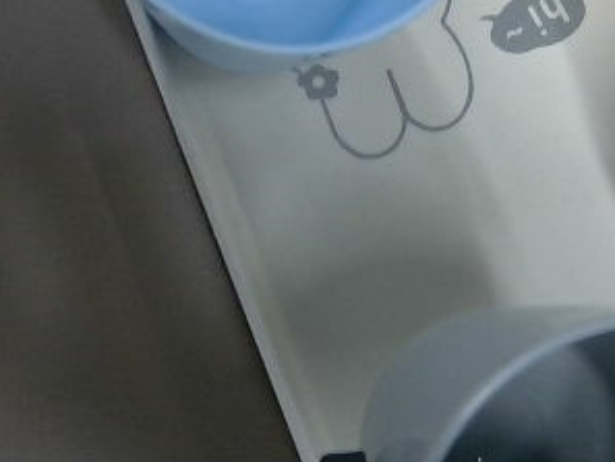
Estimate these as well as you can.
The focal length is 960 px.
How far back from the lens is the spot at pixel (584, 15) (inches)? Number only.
10.3

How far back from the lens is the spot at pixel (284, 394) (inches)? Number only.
9.7

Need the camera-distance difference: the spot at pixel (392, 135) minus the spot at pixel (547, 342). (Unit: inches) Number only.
4.8

